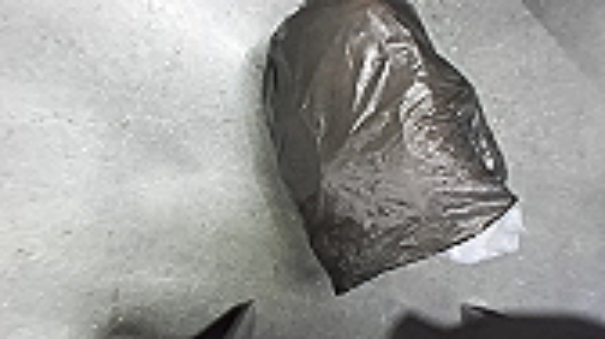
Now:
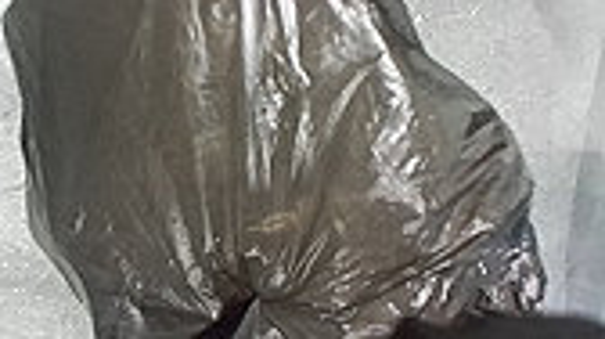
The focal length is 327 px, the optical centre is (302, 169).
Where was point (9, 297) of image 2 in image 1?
[232, 166]
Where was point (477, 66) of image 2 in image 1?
[503, 83]
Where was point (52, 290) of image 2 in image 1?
[247, 168]
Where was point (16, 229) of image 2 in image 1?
[239, 135]
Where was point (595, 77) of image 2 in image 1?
out of view
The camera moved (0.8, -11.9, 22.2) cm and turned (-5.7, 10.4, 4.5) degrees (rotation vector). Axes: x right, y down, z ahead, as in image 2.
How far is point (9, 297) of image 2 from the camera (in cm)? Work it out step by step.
Match in image 1: (232, 166)
Lens distortion: small
With the camera's turn undone = (232, 166) rotated by (5.7, -10.4, -4.5) degrees = (165, 140)
Parallax in y = 140 - 297 = -157 px
Pixels from centre = 140 - 169 = -29 px
Depth = (focal length * move down - pixels from centre * move ahead) / parallax = (327 * (-11.9) - (-29) * 22.2) / (-157) = (-3891.3 - (-643.8)) / (-157) = -3247.5 / (-157) = 20.7 cm
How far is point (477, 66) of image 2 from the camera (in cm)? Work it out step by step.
Match in image 1: (503, 83)
Lens distortion: small
With the camera's turn undone = (503, 83) rotated by (5.7, -10.4, -4.5) degrees = (426, 44)
Parallax in x = 426 - 477 = -51 px
Pixels from centre = 426 - 302 = 124 px
Depth = (focal length * move right - pixels from centre * move ahead) / parallax = (327 * 0.8 - 124 * 22.2) / (-51) = (261.6 - 2752.8) / (-51) = -2491.2 / (-51) = 48.8 cm
